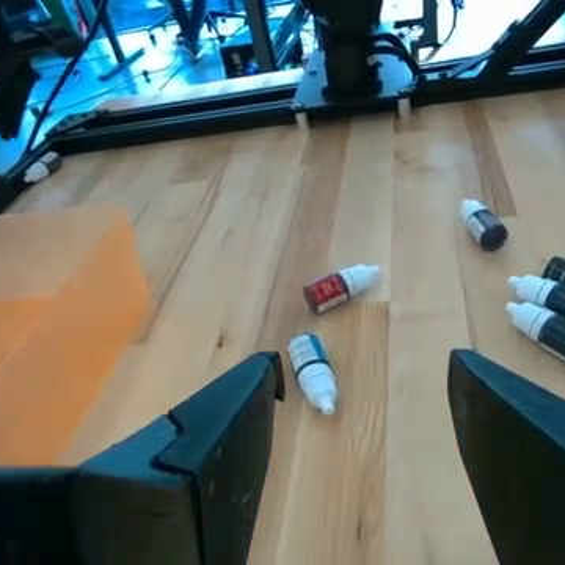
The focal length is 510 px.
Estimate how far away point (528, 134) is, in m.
0.437
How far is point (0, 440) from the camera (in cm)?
22.6
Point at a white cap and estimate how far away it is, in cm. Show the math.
Location: (532, 287)
Opposite edges: (508, 280), (548, 294)
Apparent size = √((548 − 508)² + (294 − 280)²) = 42 px
Actual size ≈ 2.3 cm
Depth = focal length × actual size / apparent size = 510 × 2.3 / 42 = 27.9 cm
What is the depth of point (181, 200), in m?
0.464
